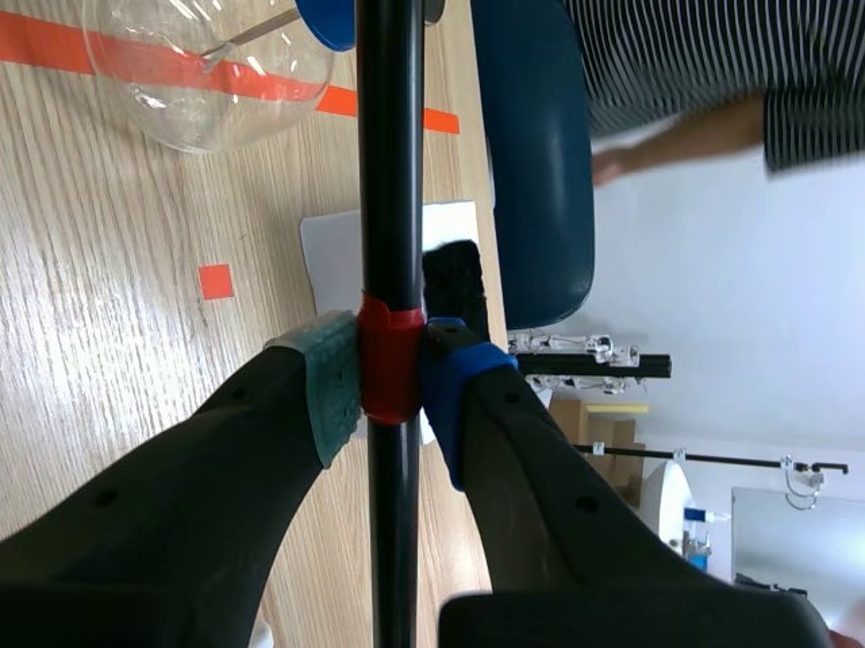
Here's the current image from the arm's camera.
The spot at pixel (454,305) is 0.08 m above the table.
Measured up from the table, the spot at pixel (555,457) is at 0.24 m.
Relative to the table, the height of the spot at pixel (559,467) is 0.24 m.
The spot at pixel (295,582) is 0.00 m above the table.
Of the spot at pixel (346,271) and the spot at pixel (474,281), the spot at pixel (474,281) is higher.
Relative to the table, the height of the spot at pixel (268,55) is 0.00 m.
